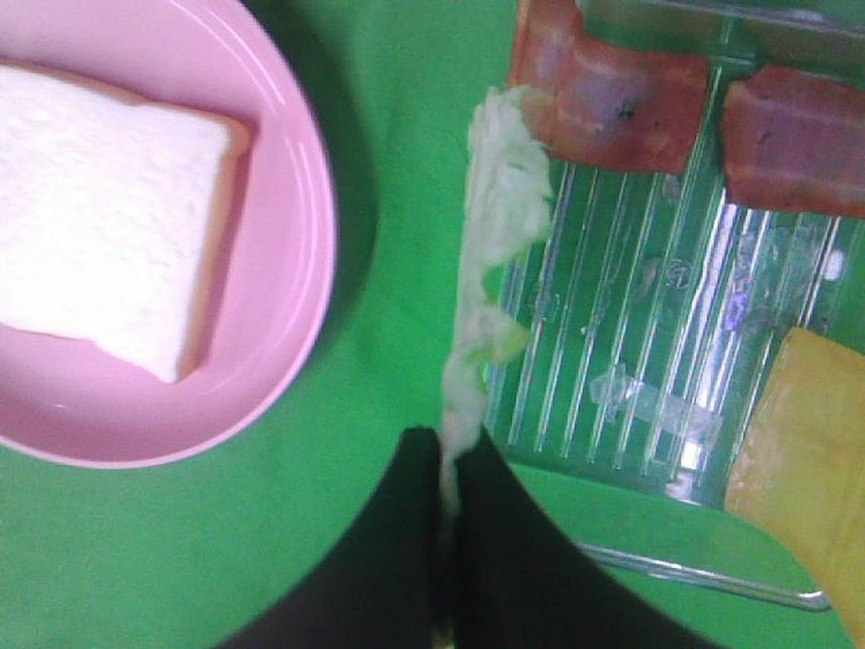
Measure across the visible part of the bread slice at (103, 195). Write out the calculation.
Physical span ≈ 9.8 cm
Edge pixels: (72, 337), (127, 91)
Span in the image = √((127 - 72)² + (337 - 91)²) = 252 px
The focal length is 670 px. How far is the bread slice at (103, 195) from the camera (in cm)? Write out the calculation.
Depth = focal length · physical span / span in the image = 670 · 9.8 / 252 = 26.1 cm
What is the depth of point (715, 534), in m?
0.286
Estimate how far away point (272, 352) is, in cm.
27.9
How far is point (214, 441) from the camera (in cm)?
27.1
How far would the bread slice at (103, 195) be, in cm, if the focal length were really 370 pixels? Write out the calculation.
Depth = focal length · physical span / span in the image = 370 · 9.8 / 252 = 14.4 cm
